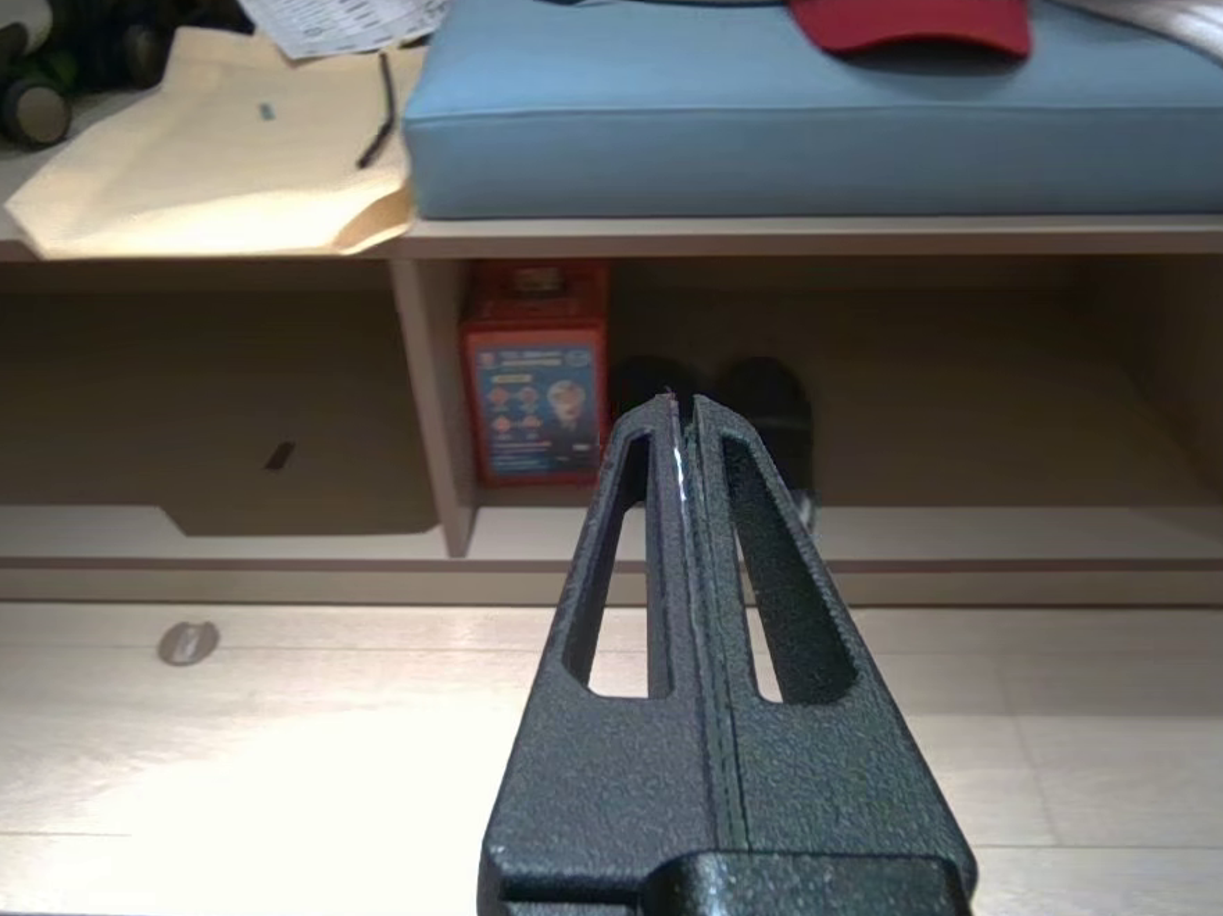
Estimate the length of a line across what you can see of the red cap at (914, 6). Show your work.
True size ≈ 17.5 cm
Edge pixels: (790, 6), (1026, 6)
Size in pixels = 1026 − 790 = 236 px
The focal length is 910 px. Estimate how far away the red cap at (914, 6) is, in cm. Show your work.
Distance from the camera = focal length × true size ÷ size in pixels = 910 × 17.5 ÷ 236 = 67.5 cm
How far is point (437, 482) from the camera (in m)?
0.83
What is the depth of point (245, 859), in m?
0.75
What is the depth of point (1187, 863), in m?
0.73
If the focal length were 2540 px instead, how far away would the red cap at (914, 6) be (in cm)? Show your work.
Distance from the camera = focal length × true size ÷ size in pixels = 2540 × 17.5 ÷ 236 = 188.3 cm
